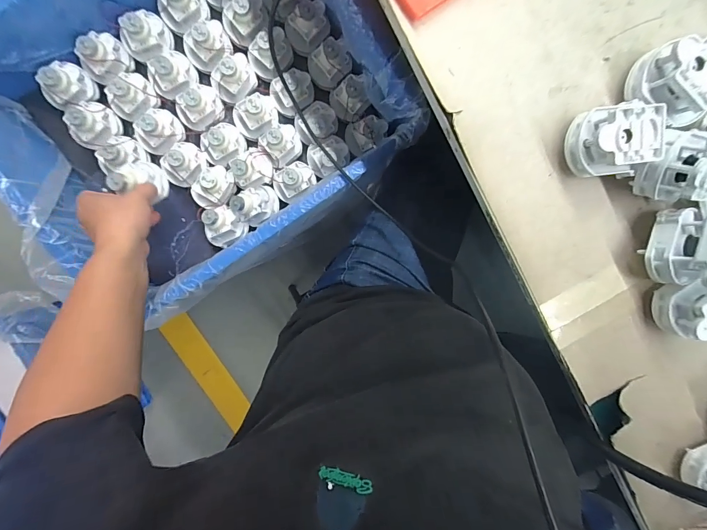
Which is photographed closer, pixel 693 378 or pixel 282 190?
pixel 693 378

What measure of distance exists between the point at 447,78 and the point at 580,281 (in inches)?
9.24

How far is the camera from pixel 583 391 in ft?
1.173

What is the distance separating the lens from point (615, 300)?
0.343 meters

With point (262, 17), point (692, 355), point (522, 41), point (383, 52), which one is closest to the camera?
point (522, 41)

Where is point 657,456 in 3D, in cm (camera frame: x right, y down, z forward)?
(32.2, 20.3, 35.9)

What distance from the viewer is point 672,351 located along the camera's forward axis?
1.147 ft

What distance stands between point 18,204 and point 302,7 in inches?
18.35

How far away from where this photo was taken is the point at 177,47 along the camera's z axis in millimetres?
544

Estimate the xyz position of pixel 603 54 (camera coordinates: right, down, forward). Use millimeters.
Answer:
(223, -188, 302)

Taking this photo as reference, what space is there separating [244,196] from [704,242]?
1.758 feet

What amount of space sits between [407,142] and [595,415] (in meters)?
0.397

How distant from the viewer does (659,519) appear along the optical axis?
424 mm

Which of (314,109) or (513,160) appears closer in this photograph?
(513,160)

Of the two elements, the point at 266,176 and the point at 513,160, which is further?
the point at 266,176

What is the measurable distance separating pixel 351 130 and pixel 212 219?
0.264 meters

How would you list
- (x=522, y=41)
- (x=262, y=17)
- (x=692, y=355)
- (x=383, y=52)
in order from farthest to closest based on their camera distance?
(x=262, y=17), (x=383, y=52), (x=692, y=355), (x=522, y=41)

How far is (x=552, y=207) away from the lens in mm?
323

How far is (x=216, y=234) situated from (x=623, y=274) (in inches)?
21.38

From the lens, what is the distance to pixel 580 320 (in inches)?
13.70

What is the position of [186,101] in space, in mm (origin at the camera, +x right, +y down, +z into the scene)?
(-249, -243, 504)

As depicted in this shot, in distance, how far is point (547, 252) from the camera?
0.332 meters

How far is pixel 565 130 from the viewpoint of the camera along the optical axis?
0.308 meters
